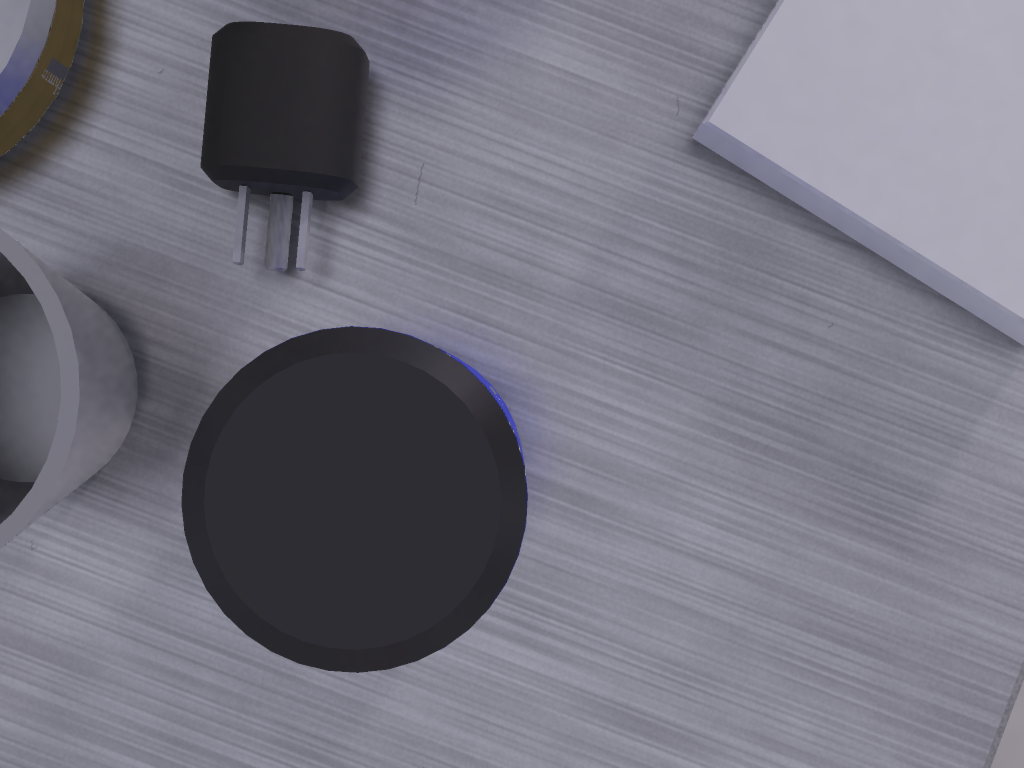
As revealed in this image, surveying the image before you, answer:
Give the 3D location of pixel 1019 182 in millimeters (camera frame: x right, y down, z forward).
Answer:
(101, -40, 442)

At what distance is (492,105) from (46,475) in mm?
152

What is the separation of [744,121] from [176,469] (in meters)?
0.140

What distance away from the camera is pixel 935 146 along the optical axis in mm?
442

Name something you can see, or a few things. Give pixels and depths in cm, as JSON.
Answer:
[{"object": "charger", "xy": [284, 124], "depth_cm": 43.1}]

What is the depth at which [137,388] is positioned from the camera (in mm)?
470

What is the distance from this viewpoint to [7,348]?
0.466m

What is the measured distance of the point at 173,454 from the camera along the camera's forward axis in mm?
470

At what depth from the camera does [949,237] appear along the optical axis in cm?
44.2

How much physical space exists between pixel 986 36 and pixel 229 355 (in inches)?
6.65

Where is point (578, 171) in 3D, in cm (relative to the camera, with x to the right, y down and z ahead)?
(1.4, -4.5, 47.0)

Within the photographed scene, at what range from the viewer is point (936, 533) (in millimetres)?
470

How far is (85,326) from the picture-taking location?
1.262 feet

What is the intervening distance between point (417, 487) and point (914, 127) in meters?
0.157

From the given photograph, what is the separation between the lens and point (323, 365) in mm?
336
